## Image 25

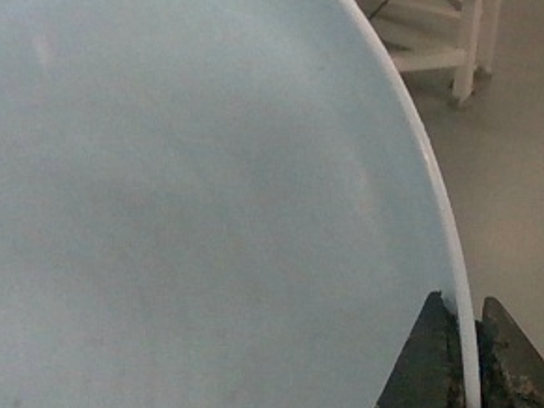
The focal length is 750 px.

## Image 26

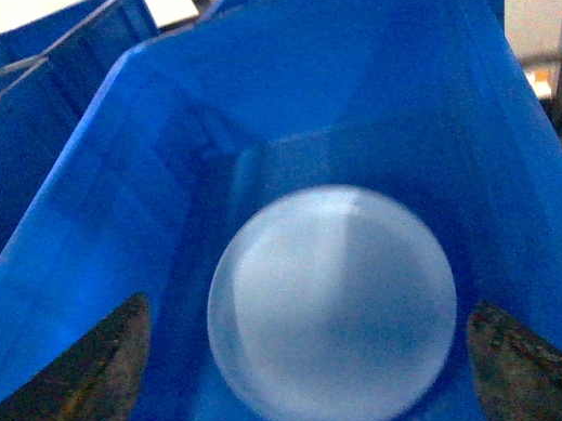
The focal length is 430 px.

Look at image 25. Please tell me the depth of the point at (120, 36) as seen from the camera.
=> 0.145 m.
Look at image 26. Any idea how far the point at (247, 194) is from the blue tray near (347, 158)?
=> 0.118 m.
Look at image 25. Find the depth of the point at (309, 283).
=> 0.121 m.
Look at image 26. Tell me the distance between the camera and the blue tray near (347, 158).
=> 0.470 m.
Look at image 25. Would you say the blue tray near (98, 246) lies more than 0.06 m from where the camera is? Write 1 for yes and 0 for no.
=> 1
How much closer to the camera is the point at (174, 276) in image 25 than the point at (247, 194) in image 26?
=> 0.355 m.
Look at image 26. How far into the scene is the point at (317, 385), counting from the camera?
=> 0.319 m.
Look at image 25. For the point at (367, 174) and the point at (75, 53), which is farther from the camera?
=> The point at (75, 53).
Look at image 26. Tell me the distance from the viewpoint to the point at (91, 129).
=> 0.368 m.
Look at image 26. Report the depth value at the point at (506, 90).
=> 0.216 m.
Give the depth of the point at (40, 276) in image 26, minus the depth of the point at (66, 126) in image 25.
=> 0.143 m.
